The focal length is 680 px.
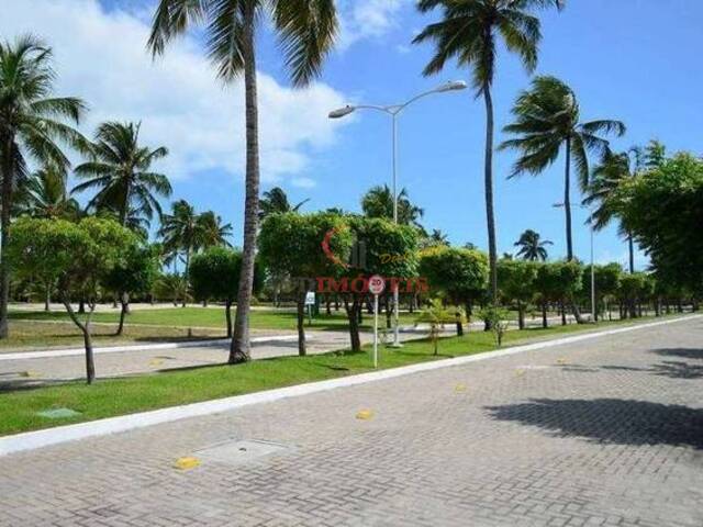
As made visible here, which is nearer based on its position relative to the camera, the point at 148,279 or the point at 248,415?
the point at 248,415

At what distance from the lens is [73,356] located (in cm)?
2181

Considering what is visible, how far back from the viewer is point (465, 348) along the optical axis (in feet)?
79.6

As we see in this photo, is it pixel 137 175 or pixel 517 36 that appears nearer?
pixel 517 36

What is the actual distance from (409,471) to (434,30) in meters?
27.4

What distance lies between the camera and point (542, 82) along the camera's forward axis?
44156 millimetres

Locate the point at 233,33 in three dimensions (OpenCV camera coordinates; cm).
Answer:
(-287, -559, 1659)

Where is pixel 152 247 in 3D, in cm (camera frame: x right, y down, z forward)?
(-688, -55, 2359)

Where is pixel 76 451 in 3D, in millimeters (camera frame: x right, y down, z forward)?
(-3333, 2282, 8281)

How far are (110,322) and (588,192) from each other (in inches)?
1517

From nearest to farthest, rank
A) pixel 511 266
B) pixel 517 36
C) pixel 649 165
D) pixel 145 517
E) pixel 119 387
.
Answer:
pixel 145 517 → pixel 649 165 → pixel 119 387 → pixel 517 36 → pixel 511 266

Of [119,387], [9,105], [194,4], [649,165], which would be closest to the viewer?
[649,165]

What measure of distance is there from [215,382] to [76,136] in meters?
17.9

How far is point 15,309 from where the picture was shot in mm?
58750

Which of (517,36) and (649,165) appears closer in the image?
(649,165)

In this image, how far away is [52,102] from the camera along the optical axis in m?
26.6

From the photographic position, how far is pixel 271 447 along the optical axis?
27.7ft

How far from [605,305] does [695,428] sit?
6317 centimetres

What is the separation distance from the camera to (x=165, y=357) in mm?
21609

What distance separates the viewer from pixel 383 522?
552cm

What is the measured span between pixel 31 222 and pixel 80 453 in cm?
700

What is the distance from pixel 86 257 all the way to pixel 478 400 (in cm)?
837

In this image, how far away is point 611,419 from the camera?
10359mm
